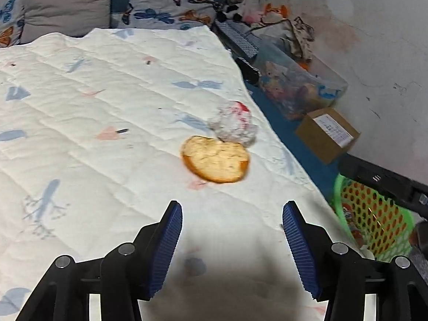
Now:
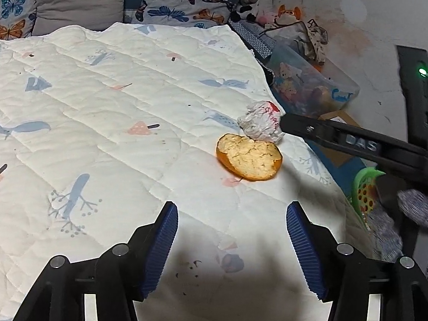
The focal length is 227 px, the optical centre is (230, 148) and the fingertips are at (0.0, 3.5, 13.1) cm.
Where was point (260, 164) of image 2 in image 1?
[228, 166]
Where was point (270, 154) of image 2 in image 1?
[238, 155]
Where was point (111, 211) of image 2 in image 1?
[79, 215]
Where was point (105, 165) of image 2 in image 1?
[75, 171]
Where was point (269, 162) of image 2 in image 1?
[237, 163]
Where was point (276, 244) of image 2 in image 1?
[243, 248]
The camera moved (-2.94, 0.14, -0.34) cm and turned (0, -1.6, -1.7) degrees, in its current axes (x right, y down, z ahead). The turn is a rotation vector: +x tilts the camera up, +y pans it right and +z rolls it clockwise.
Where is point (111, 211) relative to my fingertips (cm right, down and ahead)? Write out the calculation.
Same point in image 1: (79, 215)
Lens distortion: too large to triangulate
Estimated depth ≈ 16.5 cm
Right of the camera ≈ -9.9 cm
Down from the camera ≈ 5.2 cm
Offset = (right, down, depth) - fingertips = (-9.9, 5.2, 16.5) - (0.0, 3.5, 13.1) = (-9.9, 1.7, 3.4) cm
Is that point where the fingertips would close? no
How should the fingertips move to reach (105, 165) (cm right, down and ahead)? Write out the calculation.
Same point in image 1: (75, 171)
Lens distortion: too large to triangulate
Estimated depth ≈ 19.1 cm
Right of the camera ≈ -11.9 cm
Down from the camera ≈ 1.6 cm
Offset = (right, down, depth) - fingertips = (-11.9, 1.6, 19.1) - (0.0, 3.5, 13.1) = (-11.9, -1.9, 6.0) cm
Is that point where the fingertips would close? no
